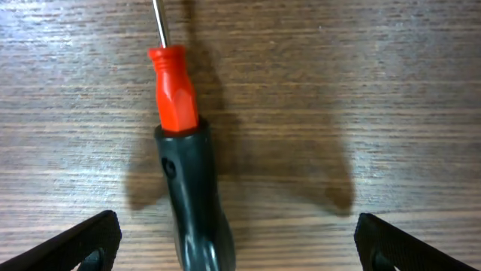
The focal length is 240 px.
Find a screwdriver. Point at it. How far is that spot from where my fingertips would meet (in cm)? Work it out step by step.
Where the fingertips would meet: pixel (237, 224), depth ≈ 9.5 cm
Screwdriver: pixel (204, 239), depth ≈ 8.4 cm
Ahead = object depth − fingertip depth = 8.4 − 9.5 = -1.1 cm
Right of the fingertips ≈ -1.1 cm
Down from the fingertips ≈ 0.1 cm
Straight-line distance = √(ahead² + right² + down²) = √((-1.1)² + (-1.1)² + 0.1²) = 1.6 cm
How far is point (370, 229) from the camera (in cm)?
8.5
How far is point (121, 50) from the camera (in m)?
0.076
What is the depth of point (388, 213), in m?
0.101
